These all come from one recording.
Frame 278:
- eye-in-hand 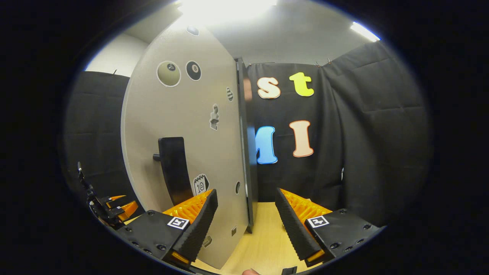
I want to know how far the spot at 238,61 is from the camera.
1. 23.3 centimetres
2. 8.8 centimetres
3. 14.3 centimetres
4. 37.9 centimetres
4
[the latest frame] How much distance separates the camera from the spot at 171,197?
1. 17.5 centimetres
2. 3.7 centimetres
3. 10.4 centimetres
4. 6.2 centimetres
3
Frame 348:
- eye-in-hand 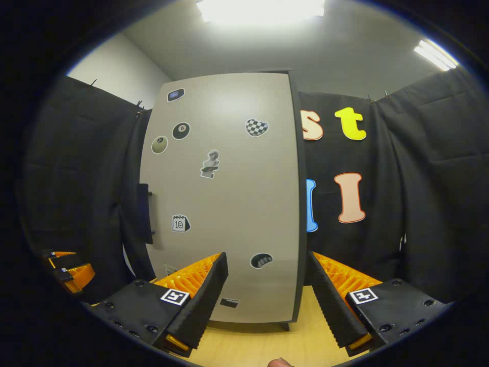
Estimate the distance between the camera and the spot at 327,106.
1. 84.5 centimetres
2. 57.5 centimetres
1
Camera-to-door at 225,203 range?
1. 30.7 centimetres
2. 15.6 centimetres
1
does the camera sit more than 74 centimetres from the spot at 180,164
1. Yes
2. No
2
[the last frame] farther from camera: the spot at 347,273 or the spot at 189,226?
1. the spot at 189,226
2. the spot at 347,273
1
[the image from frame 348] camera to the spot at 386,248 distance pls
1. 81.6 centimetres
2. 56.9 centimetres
2
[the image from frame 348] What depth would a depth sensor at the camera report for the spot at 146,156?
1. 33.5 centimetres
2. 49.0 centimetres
1
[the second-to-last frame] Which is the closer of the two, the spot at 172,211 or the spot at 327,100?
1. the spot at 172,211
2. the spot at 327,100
1
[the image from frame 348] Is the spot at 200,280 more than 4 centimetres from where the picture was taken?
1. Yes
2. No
1
